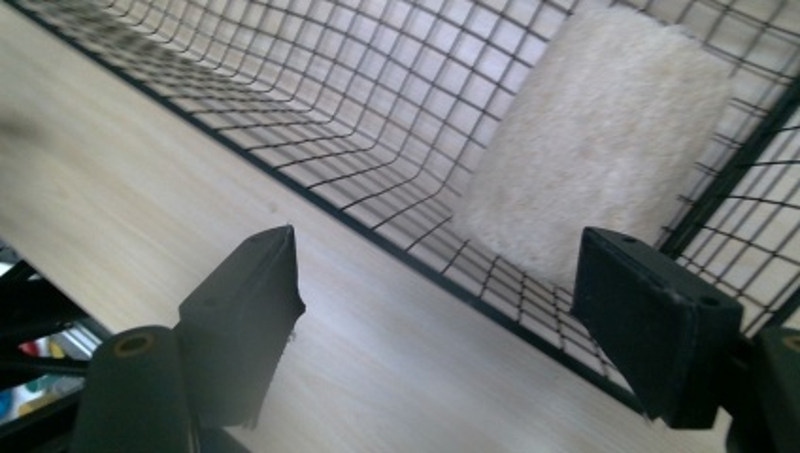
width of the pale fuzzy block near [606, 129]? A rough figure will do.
Roughly 6 centimeters.
